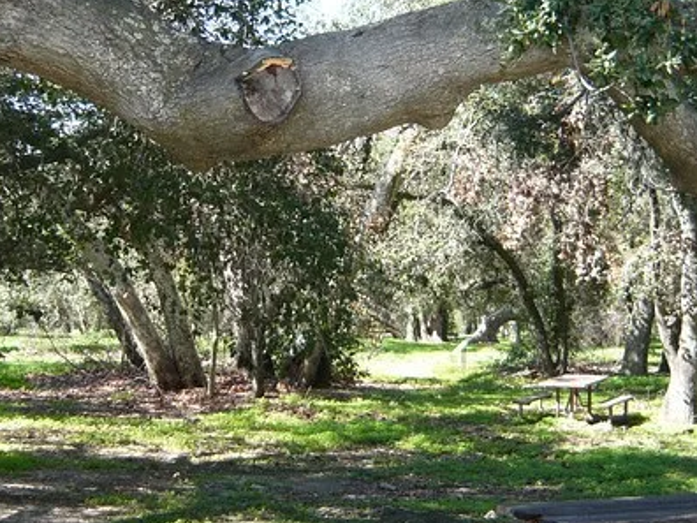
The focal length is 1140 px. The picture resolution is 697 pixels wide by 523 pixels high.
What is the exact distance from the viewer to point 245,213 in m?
9.61

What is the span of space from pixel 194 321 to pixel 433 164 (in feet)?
15.9

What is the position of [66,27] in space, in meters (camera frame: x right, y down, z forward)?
(-1.31, -1.08, 5.24)

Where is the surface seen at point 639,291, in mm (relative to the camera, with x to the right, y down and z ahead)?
(4250, 433, 16824)

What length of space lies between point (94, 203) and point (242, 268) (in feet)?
26.6

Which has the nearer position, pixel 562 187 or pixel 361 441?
pixel 361 441

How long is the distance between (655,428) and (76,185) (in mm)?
9911

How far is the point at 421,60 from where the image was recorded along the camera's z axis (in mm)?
5474

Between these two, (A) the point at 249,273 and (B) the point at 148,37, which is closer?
(B) the point at 148,37

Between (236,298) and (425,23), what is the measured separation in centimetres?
1286

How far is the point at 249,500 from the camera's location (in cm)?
993

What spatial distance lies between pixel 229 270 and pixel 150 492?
24.6 feet

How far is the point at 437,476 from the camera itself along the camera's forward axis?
38.2ft

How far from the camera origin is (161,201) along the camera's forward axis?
885cm

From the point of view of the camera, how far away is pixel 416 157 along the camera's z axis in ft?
58.1

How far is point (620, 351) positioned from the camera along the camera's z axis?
37999 mm

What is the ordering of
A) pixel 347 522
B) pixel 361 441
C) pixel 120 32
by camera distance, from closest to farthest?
pixel 120 32
pixel 347 522
pixel 361 441

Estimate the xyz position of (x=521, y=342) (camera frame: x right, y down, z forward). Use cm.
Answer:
(434, 202, 2885)

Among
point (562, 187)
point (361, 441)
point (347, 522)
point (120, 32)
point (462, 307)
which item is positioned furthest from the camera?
point (462, 307)

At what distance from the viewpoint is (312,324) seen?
17118mm

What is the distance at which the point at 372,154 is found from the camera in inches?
834

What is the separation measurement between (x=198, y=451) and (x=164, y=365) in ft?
24.0

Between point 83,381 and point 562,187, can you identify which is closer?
point 562,187
